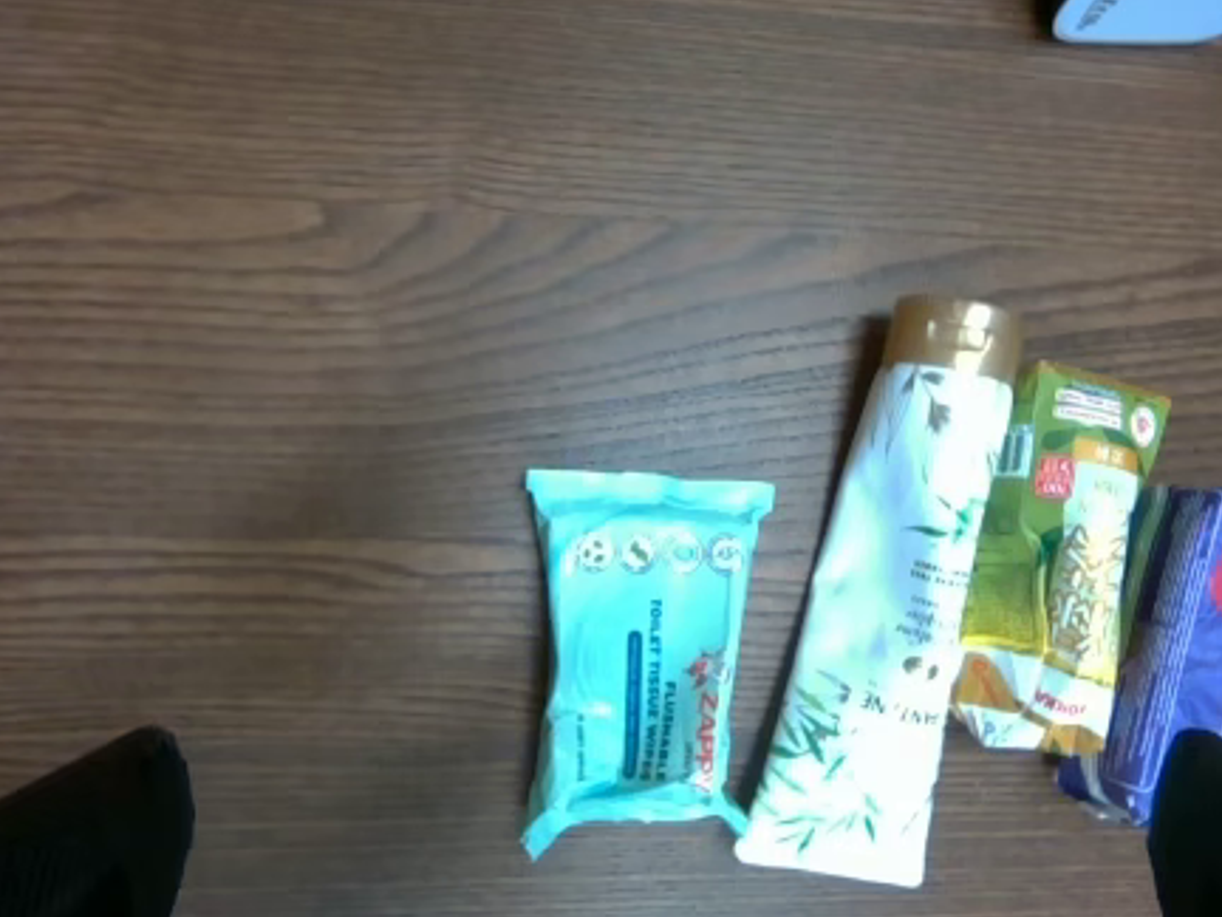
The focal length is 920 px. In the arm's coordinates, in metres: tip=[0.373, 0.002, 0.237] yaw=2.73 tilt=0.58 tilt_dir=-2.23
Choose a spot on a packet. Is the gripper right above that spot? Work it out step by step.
Packet: pixel (646, 536)
Where the gripper would land: (552, 620)
Error right in the picture ≈ 0.032 m
Error up in the picture ≈ 0.029 m
Picture right, in the arm's axes = (cos(yaw), sin(yaw)) = (cos(2.73), sin(2.73)) = (-0.916, 0.400)
Picture up, in the arm's axes = (-sin(yaw), cos(yaw)) = (-0.400, -0.916)
Move = error right × picture right + error up × picture up = 0.032 × (-0.916, 0.400) + 0.029 × (-0.400, -0.916) = (-0.041, -0.014) m
Target = tip + move = (0.373, 0.002) + (-0.041, -0.014) = (0.332, -0.012) m
Distance to move = √((-0.041)² + (-0.014)²) = 0.043 m
Lined up (within 0.02 m)? 0.043 ≥ 0.02, so no
